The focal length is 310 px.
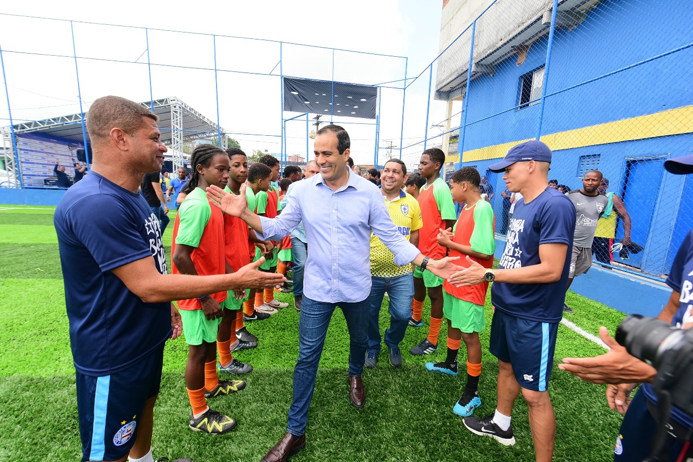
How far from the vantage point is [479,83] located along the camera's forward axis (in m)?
13.1

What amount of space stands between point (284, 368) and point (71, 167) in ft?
102

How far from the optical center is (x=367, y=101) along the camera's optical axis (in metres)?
16.6

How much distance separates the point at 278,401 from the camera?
2891mm

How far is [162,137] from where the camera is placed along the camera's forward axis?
23031 mm

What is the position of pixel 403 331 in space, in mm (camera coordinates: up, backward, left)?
(-1117, -3430, -632)

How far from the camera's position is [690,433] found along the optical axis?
924 mm

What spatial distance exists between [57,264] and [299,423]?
24.1ft

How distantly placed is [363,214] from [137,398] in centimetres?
174

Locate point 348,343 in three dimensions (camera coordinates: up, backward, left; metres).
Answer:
(-1.47, -4.05, -0.02)

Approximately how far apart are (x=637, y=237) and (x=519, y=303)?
21.7 feet

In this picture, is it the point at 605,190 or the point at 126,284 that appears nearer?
the point at 126,284

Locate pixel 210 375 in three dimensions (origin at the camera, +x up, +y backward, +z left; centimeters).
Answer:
(-133, -285, 125)

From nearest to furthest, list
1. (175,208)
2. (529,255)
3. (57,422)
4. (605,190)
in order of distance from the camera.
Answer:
(529,255) < (57,422) < (605,190) < (175,208)

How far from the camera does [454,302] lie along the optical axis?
299 cm

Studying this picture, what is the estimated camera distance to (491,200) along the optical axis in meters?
11.1

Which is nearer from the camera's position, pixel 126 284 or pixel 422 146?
pixel 126 284

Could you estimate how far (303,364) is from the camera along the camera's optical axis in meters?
2.29

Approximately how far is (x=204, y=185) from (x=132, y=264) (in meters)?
1.41

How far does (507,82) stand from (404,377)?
39.3ft

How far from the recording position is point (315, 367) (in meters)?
2.33

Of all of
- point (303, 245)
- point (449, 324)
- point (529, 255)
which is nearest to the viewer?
point (529, 255)

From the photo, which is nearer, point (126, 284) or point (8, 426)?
point (126, 284)
